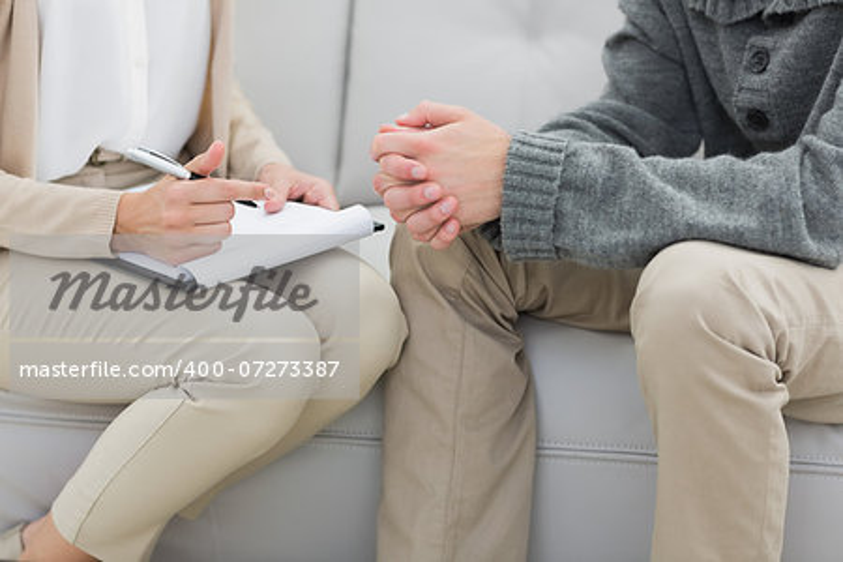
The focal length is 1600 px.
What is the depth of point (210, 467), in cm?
150.0
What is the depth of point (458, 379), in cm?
155.6
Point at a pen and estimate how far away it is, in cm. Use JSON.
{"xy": [167, 165], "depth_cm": 151.0}
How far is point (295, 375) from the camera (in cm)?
150.6
